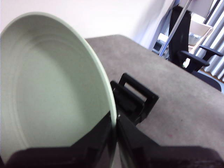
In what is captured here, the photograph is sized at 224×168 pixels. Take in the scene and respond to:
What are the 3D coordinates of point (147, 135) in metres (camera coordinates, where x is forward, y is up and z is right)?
(0.401, -0.129, 0.083)

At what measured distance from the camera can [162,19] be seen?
1.354 metres

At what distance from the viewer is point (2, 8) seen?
1.423 feet

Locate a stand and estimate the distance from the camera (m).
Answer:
(175, 24), 1.119 m

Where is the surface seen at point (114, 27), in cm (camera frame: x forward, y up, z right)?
(88.7, 31.7, -0.4)

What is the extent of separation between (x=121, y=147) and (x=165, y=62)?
778mm

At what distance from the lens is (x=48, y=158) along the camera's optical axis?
5.3 cm

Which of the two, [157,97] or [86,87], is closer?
[86,87]

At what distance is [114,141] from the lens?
113mm

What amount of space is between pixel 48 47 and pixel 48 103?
62mm

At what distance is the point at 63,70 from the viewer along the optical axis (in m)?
0.170

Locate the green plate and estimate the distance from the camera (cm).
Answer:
[52,91], 17.8 cm

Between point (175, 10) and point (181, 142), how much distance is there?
1230mm

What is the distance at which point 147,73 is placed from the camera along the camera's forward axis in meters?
0.668

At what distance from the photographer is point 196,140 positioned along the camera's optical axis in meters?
0.438

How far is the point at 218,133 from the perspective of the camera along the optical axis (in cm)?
49.0

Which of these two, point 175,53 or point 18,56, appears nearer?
point 18,56

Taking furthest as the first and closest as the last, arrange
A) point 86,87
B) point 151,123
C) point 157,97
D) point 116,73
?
point 116,73 > point 151,123 > point 157,97 > point 86,87

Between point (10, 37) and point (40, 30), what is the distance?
4.1 cm
